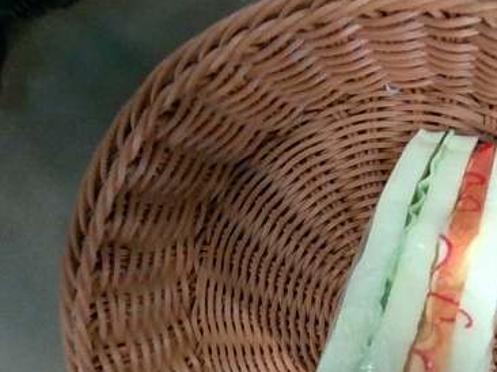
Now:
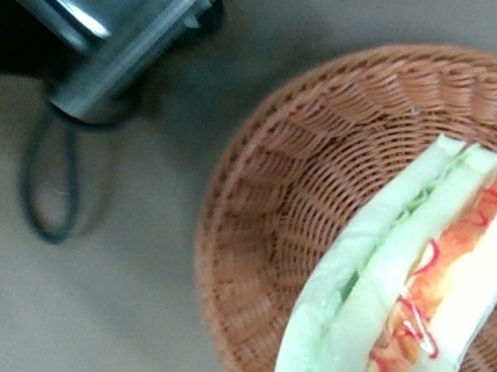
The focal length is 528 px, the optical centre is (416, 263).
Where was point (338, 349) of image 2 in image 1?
moved
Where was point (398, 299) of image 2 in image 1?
moved
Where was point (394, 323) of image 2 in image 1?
moved
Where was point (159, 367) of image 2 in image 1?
out of view
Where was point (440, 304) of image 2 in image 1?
moved
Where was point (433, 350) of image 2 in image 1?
moved
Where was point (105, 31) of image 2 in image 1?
out of view
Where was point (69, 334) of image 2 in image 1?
out of view
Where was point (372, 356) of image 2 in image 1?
moved
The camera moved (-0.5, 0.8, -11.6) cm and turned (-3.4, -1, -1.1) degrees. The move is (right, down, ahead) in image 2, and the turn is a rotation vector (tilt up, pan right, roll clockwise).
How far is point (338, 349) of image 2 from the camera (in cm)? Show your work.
In image 1: it moved, so can't triangulate
Estimated depth ≈ 13.3 cm
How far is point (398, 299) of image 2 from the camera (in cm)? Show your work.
In image 1: it moved, so can't triangulate
Estimated depth ≈ 14.2 cm
